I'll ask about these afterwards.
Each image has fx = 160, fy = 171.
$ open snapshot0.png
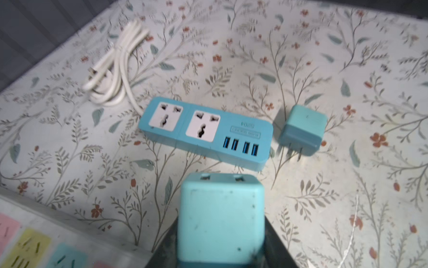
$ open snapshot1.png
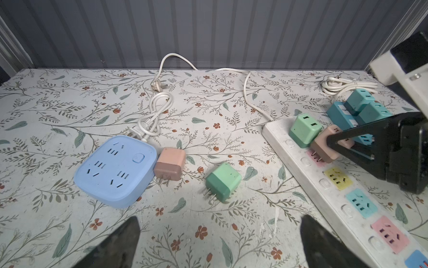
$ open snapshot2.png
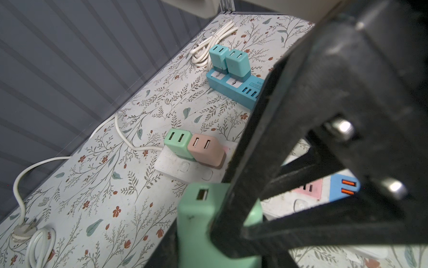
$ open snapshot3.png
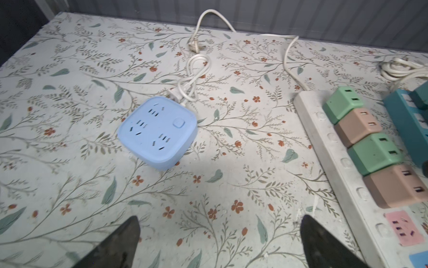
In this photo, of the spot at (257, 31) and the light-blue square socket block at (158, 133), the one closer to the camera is the light-blue square socket block at (158, 133).
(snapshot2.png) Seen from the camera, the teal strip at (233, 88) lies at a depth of 31.6 centimetres.
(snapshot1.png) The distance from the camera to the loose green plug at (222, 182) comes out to 25.1 centimetres.
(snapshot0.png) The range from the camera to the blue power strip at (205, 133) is 18.6 centimetres.
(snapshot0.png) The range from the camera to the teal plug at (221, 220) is 7.2 centimetres.
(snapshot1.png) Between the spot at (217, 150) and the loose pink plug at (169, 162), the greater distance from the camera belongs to the spot at (217, 150).
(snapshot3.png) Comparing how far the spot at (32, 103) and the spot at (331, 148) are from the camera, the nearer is the spot at (331, 148).
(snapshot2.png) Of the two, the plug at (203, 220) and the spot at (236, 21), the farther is the spot at (236, 21).
